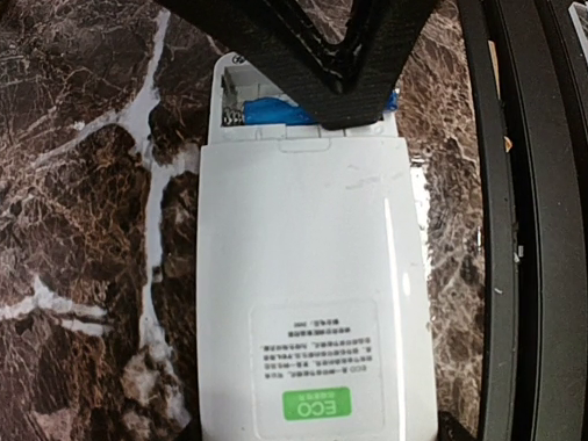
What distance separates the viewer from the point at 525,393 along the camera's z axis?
98 millimetres

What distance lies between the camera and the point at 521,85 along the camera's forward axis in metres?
0.12

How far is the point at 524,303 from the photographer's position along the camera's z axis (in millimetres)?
106

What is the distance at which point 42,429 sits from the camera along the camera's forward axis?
96mm

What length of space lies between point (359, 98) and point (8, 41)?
0.16m

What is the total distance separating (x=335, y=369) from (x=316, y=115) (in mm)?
60

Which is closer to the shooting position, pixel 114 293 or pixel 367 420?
pixel 367 420

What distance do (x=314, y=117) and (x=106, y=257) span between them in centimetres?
7.3

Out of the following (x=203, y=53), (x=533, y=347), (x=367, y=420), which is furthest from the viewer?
(x=203, y=53)

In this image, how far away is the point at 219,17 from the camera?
64 mm

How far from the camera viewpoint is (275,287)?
8.9 cm

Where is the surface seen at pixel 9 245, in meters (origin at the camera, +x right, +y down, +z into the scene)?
(-0.097, 0.008, 0.112)

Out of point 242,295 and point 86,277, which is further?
point 86,277

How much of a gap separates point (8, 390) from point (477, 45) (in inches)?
8.06

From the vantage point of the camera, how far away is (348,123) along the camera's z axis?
100mm

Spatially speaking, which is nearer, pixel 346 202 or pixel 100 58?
pixel 346 202

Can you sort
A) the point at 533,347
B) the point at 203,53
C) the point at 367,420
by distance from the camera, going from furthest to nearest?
the point at 203,53 > the point at 533,347 > the point at 367,420

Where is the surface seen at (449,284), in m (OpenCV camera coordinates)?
(0.044, 0.018, 0.107)

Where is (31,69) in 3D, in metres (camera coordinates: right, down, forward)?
(-0.108, -0.062, 0.132)

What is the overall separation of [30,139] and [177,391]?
0.336ft

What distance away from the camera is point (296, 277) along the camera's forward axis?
89 mm

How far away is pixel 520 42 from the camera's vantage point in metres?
0.13

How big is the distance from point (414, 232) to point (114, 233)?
0.09 m
